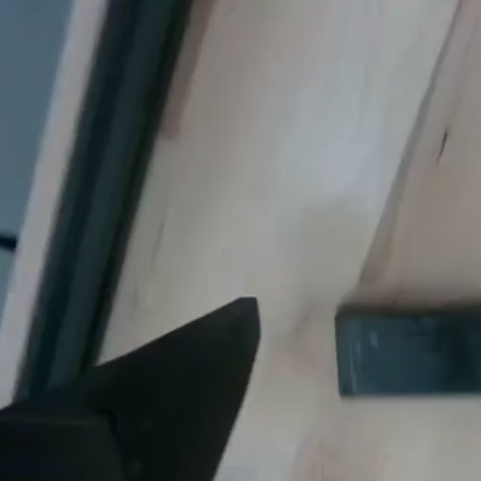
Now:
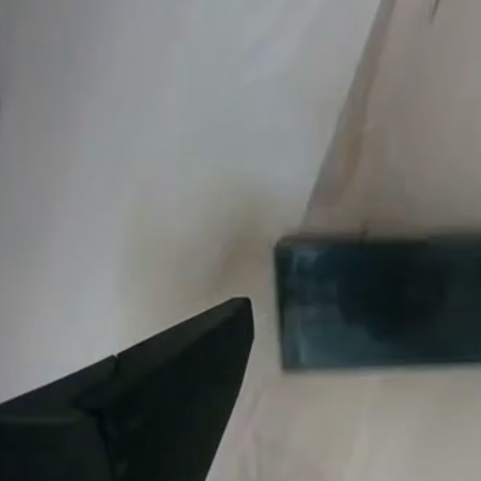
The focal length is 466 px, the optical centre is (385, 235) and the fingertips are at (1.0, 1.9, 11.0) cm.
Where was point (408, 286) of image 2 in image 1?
[423, 341]
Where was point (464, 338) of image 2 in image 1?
[461, 378]
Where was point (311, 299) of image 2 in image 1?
[360, 350]
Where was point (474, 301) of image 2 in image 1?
[467, 352]
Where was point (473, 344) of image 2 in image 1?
[470, 380]
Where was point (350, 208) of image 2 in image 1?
[385, 286]
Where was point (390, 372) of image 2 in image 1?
[415, 400]
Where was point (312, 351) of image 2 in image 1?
[360, 382]
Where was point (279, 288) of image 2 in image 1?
[337, 340]
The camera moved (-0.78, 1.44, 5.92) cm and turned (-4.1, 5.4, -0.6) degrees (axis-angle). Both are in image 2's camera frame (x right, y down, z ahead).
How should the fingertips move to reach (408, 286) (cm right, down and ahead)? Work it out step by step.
Same point in image 1: (423, 341)
Lens distortion: small
With the camera's turn undone = (423, 341) rotated by (4.1, -5.4, 0.6) degrees = (378, 306)
Shift in x = 378 - 408 = -30 px
Pixels from centre = 378 - 385 = -7 px
Depth = (focal length · move right - pixels from centre · move ahead) / shift = (466 · (-0.78) - (-7) · 5.92) / (-30) = (-363.48 - (-41.44)) / (-30) = -322.04 / (-30) = 10.7 cm
Right of the camera = (x - centre x) · depth / focal length = (408 - 385) · 10.7 / 466 = 0.5 cm
Down from the camera = (y - centre y) · depth / focal length = (286 - 235) · 10.7 / 466 = 1.2 cm
From the fingertips = (right, down, depth) - fingertips = (0.5, 1.2, 10.7) - (1.0, 1.9, 11.0) = (-0.5, -0.7, -0.3) cm
Is that point where the fingertips would close? yes
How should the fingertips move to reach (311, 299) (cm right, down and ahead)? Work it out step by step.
Same point in image 1: (360, 350)
Lens distortion: small
With the camera's turn undone = (360, 350) rotated by (4.1, -5.4, 0.6) degrees = (315, 316)
Shift in y = 316 - 299 = 17 px
Pixels from centre = 316 - 235 = 81 px
Depth = (focal length · move down - pixels from centre · move ahead) / shift = (466 · 1.44 - 81 · 5.92) / 17 = (671.04 - 479.52) / 17 = 191.52 / 17 = 11.3 cm
Right of the camera = (x - centre x) · depth / focal length = (311 - 385) · 11.3 / 466 = -1.8 cm
Down from the camera = (y - centre y) · depth / focal length = (299 - 235) · 11.3 / 466 = 1.6 cm
From the fingertips = (right, down, depth) - fingertips = (-1.8, 1.6, 11.3) - (1.0, 1.9, 11.0) = (-2.8, -0.3, 0.3) cm
Is that point where the fingertips would close? maybe
